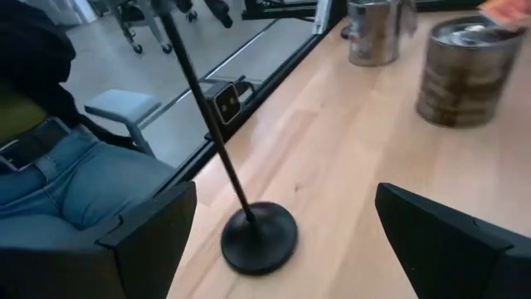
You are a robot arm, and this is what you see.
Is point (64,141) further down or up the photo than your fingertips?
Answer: up
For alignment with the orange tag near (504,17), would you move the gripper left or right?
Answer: right
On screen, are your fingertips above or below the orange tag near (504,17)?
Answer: below
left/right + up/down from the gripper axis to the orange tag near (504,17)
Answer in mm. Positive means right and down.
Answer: 211, -82
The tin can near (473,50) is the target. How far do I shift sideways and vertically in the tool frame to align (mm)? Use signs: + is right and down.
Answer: 171, -53
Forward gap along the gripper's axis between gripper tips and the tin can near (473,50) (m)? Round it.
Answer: 0.15
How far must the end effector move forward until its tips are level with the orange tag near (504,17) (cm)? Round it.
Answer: 18
